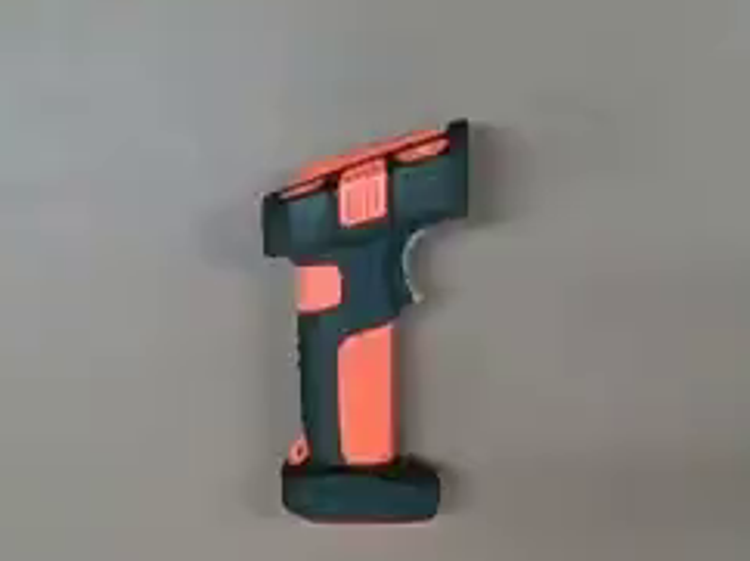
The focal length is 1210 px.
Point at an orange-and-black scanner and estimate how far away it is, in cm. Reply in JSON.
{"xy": [348, 218], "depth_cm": 57.9}
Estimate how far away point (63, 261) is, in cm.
60.7
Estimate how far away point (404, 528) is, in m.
0.627
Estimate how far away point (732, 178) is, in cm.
58.5
